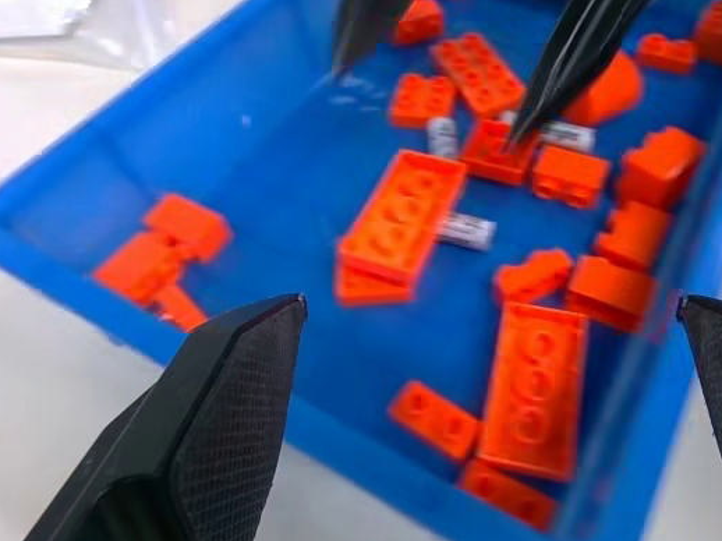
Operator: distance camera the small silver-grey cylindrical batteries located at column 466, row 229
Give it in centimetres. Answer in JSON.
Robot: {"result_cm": 23.6}
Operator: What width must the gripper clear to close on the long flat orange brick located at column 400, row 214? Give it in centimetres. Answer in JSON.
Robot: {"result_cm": 3.1}
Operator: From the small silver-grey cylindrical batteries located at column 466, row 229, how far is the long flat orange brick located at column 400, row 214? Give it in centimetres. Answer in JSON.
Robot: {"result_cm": 2.9}
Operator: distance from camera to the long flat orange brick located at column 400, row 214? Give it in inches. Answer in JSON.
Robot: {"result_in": 9.0}
